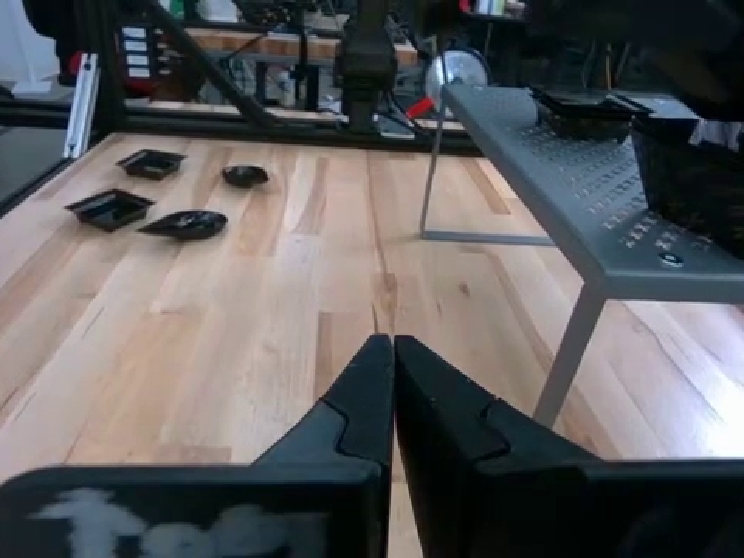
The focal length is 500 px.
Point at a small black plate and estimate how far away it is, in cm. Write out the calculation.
Location: (188, 225)
Edge pixels: (146, 225), (223, 225)
Size in pixels = 223 - 146 = 77 px
Actual size ≈ 7.3 cm
Distance from the camera = focal length × actual size / size in pixels = 500 × 7.3 / 77 = 47.4 cm
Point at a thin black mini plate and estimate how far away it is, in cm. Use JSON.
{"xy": [152, 163], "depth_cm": 61.6}
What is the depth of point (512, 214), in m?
0.59
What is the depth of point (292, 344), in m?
0.36
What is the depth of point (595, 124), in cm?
32.0
